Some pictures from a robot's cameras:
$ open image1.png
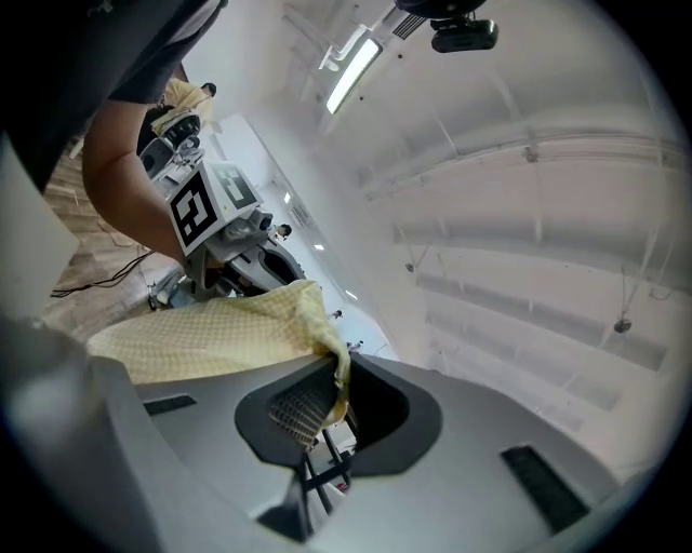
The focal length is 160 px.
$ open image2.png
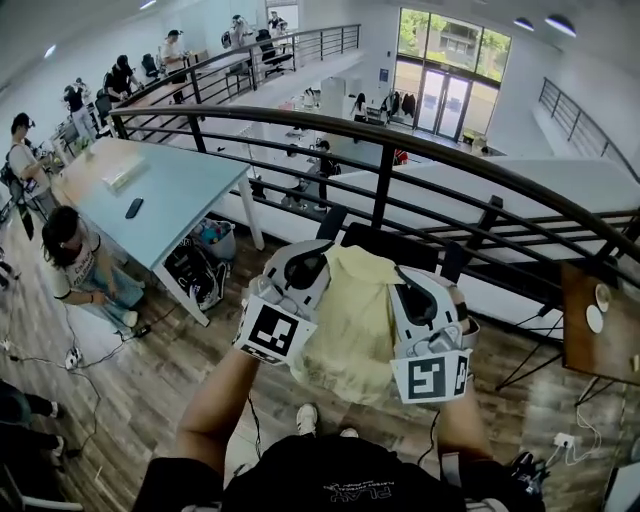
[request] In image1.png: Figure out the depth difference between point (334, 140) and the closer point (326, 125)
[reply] 0.41 metres.
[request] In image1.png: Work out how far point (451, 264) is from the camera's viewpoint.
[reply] 3.10 metres.
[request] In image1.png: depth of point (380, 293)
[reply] 4.40 metres.
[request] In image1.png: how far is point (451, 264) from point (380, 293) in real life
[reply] 1.98 metres.
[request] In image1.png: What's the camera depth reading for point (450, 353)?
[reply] 4.89 metres.
